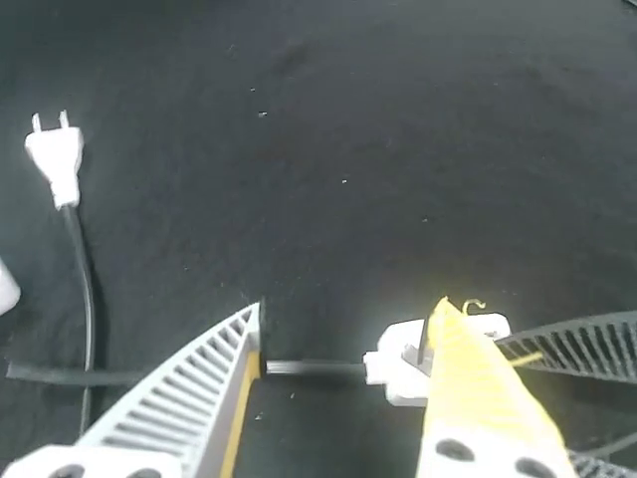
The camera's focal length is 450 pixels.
depth reading for the surface at (29, 312):
18.8 centimetres
the surface at (412, 294) depth (from camera):
20.1 centimetres
measured distance the surface at (346, 269) to the surface at (29, 312):
13.5 centimetres
the surface at (573, 130) depth from viewpoint:
26.2 centimetres
less depth (the surface at (379, 25) vs the surface at (346, 269)):
the surface at (346, 269)
direct distance the surface at (156, 316)–the surface at (37, 217):
7.9 centimetres
the surface at (37, 217) distance from viewpoint:
21.2 centimetres
depth reading for the surface at (156, 316):
19.0 centimetres
